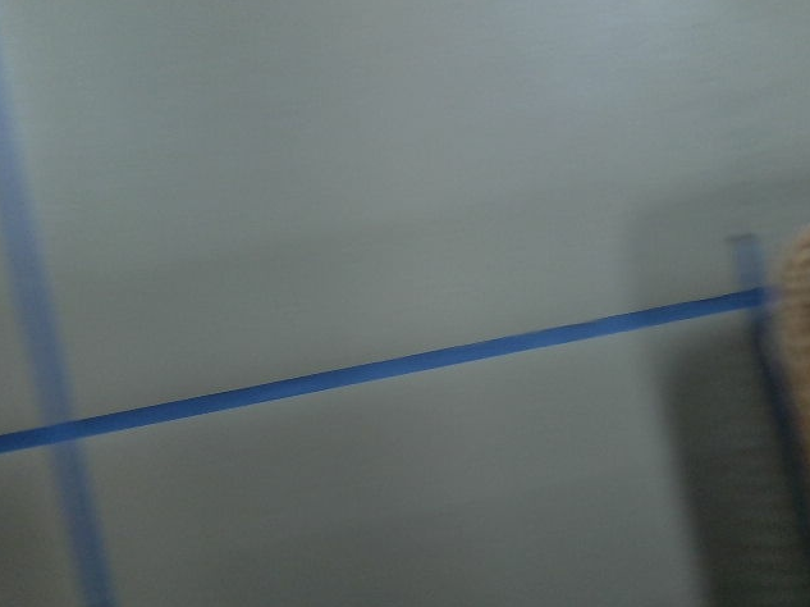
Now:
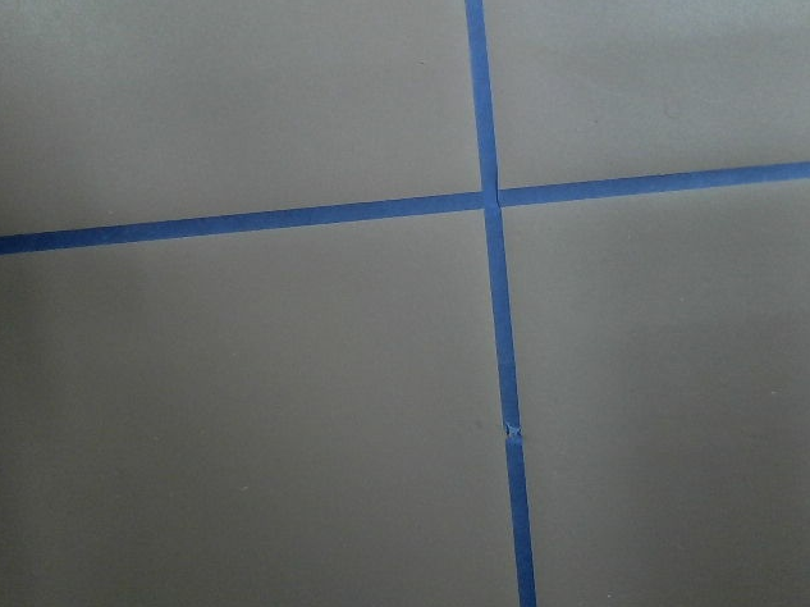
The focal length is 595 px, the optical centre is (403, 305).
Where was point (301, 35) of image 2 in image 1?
out of view
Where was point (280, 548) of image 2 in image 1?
out of view
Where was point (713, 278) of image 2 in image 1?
[243, 501]
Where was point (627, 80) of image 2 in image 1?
[131, 305]
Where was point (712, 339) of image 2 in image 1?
[248, 568]
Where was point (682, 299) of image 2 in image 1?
[211, 527]
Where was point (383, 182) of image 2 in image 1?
out of view
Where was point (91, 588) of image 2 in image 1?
out of view
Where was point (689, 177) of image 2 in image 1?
[206, 398]
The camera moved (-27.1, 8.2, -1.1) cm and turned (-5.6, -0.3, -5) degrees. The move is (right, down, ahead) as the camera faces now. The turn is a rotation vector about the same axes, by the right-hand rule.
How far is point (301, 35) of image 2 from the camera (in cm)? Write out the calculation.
In image 1: out of view, so can't triangulate
Depth ~ 32.6 cm
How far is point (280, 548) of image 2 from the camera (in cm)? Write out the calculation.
In image 1: out of view, so can't triangulate
Depth ~ 34.0 cm
